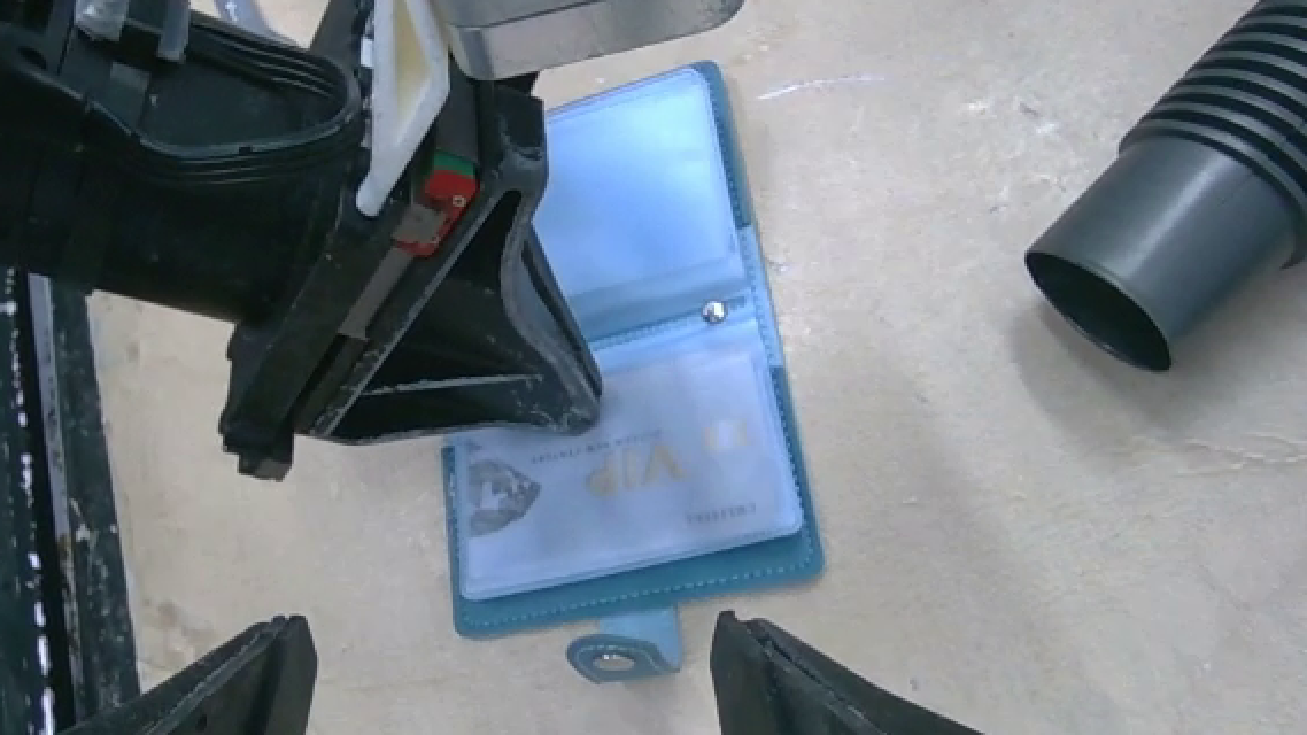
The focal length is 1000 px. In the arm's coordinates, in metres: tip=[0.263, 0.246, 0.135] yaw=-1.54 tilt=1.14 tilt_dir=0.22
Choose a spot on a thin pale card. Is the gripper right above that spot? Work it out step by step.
Thin pale card: pixel (653, 490)
Going straight down, the gripper lands at: (698, 722)
Offset right in the image ≈ -0.007 m
Offset up in the image ≈ 0.061 m
Image right, in the arm's axes = (cos(yaw), sin(yaw)) = (cos(-1.54), sin(-1.54)) = (0.031, -1.000)
Image up, in the arm's axes = (-sin(yaw), cos(yaw)) = (1.000, 0.031)
Move = offset right × image right + offset up × image up = -0.007 × (0.031, -1.000) + 0.061 × (1.000, 0.031) = (0.061, 0.009) m
New position = tip + move = (0.263, 0.246) + (0.061, 0.009) = (0.324, 0.255) m
Distance to move = √(0.061² + 0.009²) = 0.062 m
Lined up (within 0.02 m)? 0.062 ≥ 0.02, so no
